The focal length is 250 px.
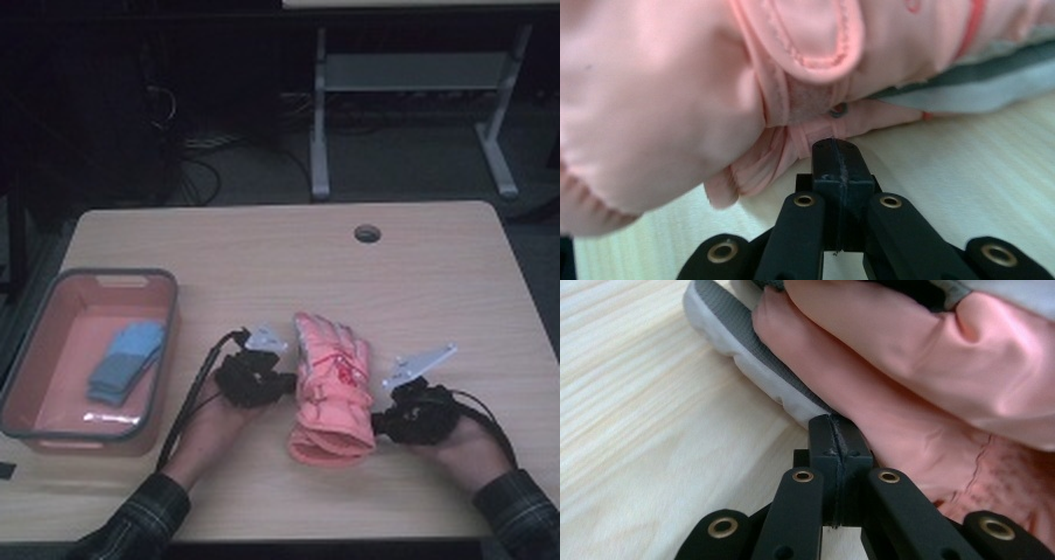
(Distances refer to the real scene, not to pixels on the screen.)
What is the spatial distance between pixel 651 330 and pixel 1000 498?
185 millimetres

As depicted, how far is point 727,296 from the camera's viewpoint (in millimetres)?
100

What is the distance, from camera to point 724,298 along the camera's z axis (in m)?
0.099

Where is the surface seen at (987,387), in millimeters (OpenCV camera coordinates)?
(61, -11, 85)

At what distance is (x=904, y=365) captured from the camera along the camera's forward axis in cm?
8.2

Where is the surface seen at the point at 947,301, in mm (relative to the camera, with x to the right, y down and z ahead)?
(38, -33, 69)

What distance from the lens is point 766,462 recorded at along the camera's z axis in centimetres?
11.6

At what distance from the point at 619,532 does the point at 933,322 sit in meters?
0.131

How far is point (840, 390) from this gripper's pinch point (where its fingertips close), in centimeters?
2.9

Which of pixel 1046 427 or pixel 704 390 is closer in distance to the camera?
pixel 1046 427

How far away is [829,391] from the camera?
93mm

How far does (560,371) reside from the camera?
0.404 ft

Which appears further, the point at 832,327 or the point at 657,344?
the point at 657,344

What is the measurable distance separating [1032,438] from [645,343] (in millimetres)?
176

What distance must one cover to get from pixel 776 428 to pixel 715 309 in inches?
2.27

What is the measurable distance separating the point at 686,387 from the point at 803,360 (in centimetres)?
6.9

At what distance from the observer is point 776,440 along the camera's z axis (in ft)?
0.398

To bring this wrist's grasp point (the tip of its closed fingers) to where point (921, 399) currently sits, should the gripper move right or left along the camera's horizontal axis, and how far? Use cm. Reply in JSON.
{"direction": "right", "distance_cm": 3.1}

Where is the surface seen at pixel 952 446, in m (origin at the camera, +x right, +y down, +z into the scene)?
(0.054, 0.010, 0.095)

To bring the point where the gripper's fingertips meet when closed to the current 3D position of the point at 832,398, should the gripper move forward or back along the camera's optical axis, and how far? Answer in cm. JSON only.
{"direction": "back", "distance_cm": 2.0}

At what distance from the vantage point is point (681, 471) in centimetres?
10.9

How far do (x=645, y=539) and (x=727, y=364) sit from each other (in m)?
0.088

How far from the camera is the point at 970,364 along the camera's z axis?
0.249 ft

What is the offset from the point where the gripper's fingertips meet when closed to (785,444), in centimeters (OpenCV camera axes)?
(-2.0, 0.4, 0.7)

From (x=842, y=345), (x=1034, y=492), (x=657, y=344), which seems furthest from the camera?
(x=657, y=344)

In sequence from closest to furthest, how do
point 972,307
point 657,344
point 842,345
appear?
point 972,307 → point 842,345 → point 657,344

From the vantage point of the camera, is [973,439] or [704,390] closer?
[973,439]
